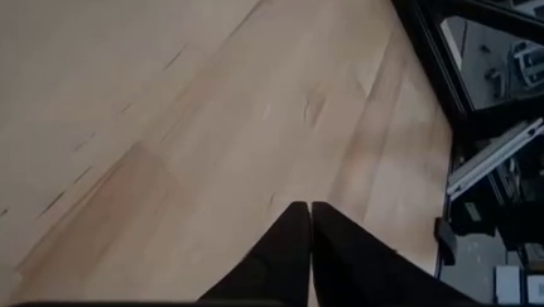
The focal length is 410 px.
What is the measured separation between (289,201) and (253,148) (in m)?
0.04

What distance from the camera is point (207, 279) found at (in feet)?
0.66

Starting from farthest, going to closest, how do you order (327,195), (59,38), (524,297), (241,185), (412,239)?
(524,297), (412,239), (327,195), (241,185), (59,38)

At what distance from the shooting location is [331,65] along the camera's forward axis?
33.5 centimetres

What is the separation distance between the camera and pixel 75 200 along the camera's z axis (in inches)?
6.24

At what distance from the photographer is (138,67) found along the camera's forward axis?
0.19m

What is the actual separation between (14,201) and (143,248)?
5.4 centimetres

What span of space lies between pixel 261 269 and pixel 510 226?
72.1 centimetres

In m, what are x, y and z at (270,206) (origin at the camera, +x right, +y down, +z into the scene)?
(-0.001, 0.032, 0.246)

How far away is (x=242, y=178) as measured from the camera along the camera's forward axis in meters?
0.23

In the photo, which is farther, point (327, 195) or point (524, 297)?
point (524, 297)

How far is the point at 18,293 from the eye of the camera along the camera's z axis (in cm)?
13.9

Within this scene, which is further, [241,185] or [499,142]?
[499,142]

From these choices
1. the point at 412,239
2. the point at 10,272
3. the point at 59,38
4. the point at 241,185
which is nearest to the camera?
the point at 10,272

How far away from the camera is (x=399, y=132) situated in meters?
0.42

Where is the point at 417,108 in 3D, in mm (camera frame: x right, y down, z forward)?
(168, -53, 472)

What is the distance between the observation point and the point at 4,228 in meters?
0.14

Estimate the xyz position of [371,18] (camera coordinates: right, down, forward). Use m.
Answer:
(0.102, -0.138, 0.416)

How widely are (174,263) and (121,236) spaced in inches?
1.16

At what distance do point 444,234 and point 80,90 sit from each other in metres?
0.41

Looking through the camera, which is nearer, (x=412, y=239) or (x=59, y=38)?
(x=59, y=38)

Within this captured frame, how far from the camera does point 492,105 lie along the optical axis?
556mm

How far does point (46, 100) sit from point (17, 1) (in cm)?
3.9
